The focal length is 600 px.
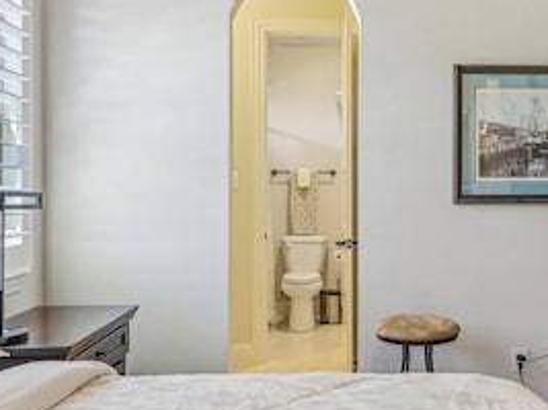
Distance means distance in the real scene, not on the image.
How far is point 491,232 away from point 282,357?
6.73ft

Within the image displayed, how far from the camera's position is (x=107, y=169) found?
10.6 ft

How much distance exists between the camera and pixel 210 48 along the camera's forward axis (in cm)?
315

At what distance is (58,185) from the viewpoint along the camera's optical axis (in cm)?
325

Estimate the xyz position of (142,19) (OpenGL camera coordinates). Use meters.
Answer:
(-0.64, 0.93, -3.18)

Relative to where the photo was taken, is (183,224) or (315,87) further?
(315,87)

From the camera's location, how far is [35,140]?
316 cm

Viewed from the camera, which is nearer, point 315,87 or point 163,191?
point 163,191

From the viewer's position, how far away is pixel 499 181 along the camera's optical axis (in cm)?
302

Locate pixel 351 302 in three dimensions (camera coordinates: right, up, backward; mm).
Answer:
(443, -537, -3307)

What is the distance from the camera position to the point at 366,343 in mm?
3115

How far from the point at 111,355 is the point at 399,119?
5.75 ft

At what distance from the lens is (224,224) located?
10.3ft

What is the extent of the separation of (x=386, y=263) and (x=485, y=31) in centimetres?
132

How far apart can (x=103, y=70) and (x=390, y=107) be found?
146cm

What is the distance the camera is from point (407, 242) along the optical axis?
10.2 ft

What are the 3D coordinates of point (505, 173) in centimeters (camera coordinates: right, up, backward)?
(122, 17, -302)

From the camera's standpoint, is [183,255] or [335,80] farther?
[335,80]

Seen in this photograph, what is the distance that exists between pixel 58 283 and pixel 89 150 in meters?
0.69

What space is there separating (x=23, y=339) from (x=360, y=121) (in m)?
1.80

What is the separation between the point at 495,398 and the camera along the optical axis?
4.81ft
